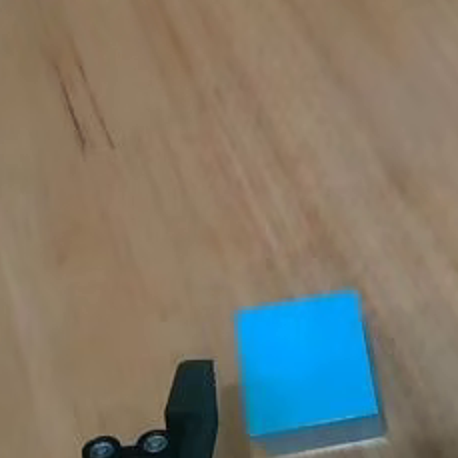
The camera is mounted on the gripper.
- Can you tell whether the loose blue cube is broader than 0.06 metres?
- No.
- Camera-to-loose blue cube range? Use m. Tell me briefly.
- Depth: 0.181 metres.
